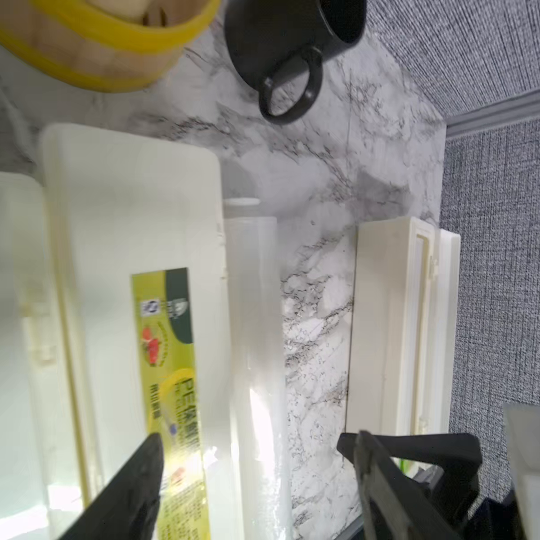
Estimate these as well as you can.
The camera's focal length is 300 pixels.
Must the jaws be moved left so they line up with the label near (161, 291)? Yep
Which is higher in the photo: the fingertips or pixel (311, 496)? The fingertips
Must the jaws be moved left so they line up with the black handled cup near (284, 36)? Nope
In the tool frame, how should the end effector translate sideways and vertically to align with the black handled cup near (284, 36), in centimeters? 2 centimeters right / 14 centimeters up
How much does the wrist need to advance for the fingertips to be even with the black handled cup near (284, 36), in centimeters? Roughly 22 centimeters
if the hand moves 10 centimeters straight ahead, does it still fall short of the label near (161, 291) Nope
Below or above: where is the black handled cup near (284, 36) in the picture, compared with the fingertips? Above
